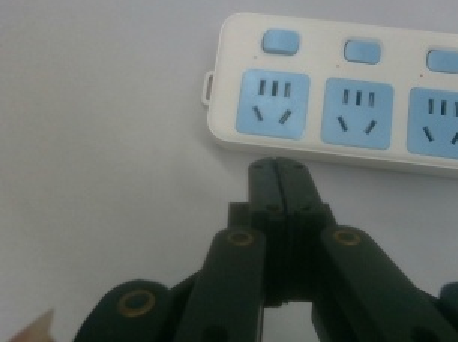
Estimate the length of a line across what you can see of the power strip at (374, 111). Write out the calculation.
Physical size: about 7.2 cm
Edges: (369, 165), (384, 28)
Size in the image = sqrt((384 - 369)^2 + (165 - 28)^2) = 138 px
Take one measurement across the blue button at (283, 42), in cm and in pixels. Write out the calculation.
Physical size: about 1.8 cm
Edges: (263, 42), (298, 42)
Size in the image = 298 - 263 = 35 px
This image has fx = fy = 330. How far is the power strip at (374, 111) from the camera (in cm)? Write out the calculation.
Distance = focal length * physical size / size in the image = 330 * 7.2 / 138 = 17.2 cm
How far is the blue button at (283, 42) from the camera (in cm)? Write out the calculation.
Distance = focal length * physical size / size in the image = 330 * 1.8 / 35 = 17.0 cm
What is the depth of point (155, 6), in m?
0.20
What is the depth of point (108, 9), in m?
0.21
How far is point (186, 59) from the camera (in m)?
0.20
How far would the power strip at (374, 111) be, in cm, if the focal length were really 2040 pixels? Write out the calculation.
Distance = focal length * physical size / size in the image = 2040 * 7.2 / 138 = 106.4 cm
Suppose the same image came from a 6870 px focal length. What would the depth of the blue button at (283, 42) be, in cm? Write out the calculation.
Distance = focal length * physical size / size in the image = 6870 * 1.8 / 35 = 353.3 cm
